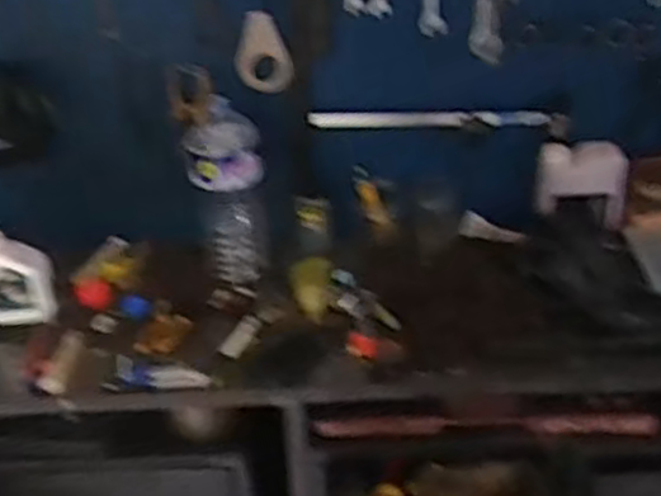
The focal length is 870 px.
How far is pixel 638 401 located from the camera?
122.8cm

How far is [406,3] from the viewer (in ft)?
4.255

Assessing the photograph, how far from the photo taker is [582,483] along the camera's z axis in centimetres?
125.6

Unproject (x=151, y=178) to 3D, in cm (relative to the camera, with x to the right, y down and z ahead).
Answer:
(-29.3, -11.6, 145.1)

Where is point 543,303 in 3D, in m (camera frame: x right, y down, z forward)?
(0.302, 0.079, 1.225)

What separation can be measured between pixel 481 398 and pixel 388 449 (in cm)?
17.4

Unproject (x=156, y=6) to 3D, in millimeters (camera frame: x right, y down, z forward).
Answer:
(-263, -366, 1323)

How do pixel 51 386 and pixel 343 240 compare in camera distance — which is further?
pixel 343 240

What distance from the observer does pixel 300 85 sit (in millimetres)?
1372

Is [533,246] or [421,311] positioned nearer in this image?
[533,246]

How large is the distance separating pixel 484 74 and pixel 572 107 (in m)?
0.150

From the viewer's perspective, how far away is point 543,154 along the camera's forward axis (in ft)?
4.576

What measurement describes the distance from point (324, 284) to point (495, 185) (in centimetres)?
32.8

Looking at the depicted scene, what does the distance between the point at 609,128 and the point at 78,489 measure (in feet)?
3.241

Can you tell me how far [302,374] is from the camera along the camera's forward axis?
3.924 feet

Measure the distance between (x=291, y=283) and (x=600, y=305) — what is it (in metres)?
0.478

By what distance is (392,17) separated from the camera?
130.7cm

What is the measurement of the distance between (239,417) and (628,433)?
558 millimetres

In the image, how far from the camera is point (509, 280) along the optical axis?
1257 millimetres

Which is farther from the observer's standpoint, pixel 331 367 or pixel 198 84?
pixel 198 84

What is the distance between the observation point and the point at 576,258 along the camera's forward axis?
4.281 feet
